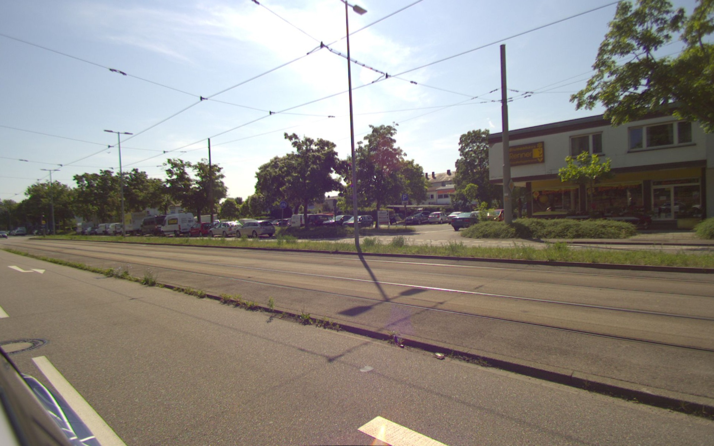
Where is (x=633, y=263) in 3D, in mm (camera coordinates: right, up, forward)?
(6556, -940, 8626)

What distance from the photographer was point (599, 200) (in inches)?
1012

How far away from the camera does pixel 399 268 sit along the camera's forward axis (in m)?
10.5

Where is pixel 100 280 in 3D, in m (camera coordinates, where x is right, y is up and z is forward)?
(-7.51, -1.71, 11.12)

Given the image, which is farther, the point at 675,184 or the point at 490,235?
the point at 675,184

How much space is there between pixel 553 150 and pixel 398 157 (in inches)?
510

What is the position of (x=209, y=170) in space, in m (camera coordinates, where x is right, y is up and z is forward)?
(-16.68, 5.83, 43.58)

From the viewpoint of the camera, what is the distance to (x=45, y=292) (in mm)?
9022

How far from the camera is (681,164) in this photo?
20881 mm

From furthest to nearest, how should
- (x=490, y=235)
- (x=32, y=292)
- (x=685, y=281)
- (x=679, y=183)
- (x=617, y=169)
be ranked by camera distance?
1. (x=679, y=183)
2. (x=617, y=169)
3. (x=490, y=235)
4. (x=32, y=292)
5. (x=685, y=281)

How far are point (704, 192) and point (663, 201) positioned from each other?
717 cm

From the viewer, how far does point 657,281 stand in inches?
282

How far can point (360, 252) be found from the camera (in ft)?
46.4

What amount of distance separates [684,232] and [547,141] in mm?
10254

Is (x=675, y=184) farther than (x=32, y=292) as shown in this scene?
Yes

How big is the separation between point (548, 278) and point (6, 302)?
37.7ft

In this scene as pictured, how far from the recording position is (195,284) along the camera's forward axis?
924 cm

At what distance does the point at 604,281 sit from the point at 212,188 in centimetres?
4356

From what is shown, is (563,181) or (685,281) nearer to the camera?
(685,281)

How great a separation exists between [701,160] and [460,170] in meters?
34.5

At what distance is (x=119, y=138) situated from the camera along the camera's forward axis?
35.5 meters

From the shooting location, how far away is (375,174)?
3404 centimetres

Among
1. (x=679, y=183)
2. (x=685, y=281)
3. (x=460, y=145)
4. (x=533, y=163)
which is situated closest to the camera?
(x=685, y=281)
